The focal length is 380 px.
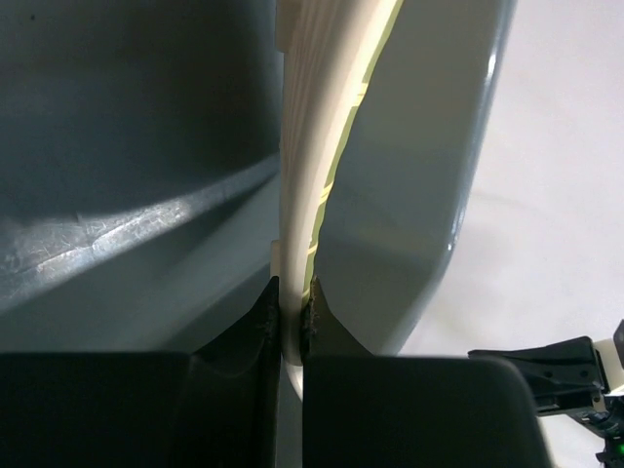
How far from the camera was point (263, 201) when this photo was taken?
0.34m

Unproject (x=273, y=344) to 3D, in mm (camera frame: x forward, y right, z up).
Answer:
(81, -8, -23)

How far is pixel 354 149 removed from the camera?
357 mm

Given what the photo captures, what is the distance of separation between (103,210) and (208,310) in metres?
0.11

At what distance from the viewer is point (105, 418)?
0.03 meters

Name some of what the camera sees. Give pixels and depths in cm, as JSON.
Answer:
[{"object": "mat", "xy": [312, 146], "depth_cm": 8.1}, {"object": "bin wall", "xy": [419, 214], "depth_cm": 35.5}]

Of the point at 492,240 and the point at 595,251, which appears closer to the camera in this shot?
the point at 595,251

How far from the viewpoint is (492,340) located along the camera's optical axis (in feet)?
2.65

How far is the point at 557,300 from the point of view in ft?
2.27

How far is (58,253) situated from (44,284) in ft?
0.06

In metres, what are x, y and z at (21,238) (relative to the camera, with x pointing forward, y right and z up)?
(0.180, -0.138, 0.000)

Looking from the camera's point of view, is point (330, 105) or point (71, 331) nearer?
point (330, 105)

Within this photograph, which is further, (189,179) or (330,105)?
(189,179)

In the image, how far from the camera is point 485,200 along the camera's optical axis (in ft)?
2.25

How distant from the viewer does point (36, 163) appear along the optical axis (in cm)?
17.6

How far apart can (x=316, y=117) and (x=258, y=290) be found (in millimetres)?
246

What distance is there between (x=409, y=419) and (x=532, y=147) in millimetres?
690

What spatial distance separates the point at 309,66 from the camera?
0.08 meters
